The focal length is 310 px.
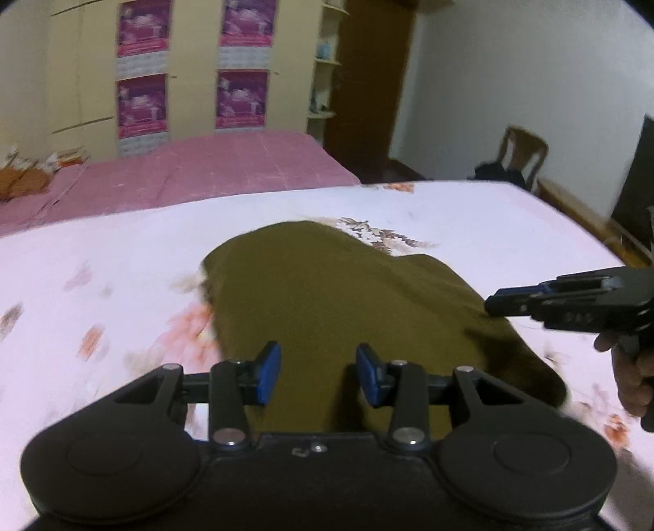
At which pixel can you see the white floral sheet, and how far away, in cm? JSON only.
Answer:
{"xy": [102, 266], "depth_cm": 28.8}

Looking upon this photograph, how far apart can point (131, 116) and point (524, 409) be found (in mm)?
2308

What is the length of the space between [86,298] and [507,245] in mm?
586

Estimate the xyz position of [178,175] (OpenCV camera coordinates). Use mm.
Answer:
(-589, -426, 1120)

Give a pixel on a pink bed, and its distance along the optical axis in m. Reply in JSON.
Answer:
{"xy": [196, 172], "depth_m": 1.159}

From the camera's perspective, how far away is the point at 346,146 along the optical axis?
2772mm

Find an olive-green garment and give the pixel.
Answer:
(327, 298)

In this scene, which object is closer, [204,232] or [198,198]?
[204,232]

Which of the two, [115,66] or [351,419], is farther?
[115,66]

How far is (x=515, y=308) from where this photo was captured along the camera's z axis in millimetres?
199

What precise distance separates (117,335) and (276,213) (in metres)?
0.27

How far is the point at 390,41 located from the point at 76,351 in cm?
312.4

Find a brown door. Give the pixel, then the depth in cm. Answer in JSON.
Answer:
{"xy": [368, 74], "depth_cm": 233.7}

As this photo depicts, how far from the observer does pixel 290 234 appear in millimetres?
267

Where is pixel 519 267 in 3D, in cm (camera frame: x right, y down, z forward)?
(30.0, -1.6, 38.9)

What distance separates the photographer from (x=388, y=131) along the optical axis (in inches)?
111.68

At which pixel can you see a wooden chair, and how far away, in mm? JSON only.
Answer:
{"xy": [523, 155], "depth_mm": 1665}

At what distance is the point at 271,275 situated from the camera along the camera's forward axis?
0.23m

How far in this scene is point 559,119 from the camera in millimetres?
1331

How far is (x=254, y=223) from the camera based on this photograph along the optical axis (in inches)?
15.39

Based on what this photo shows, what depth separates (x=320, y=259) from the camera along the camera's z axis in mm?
251
